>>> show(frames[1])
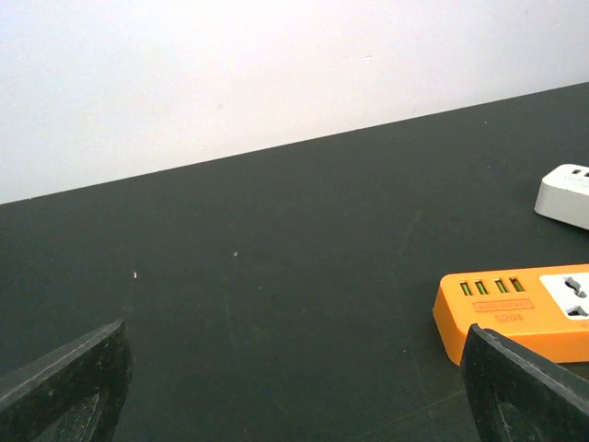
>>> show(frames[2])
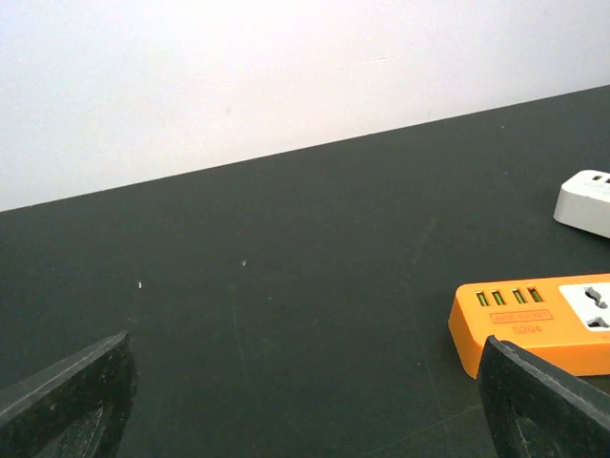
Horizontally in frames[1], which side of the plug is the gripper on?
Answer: left
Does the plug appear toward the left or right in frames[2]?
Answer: right
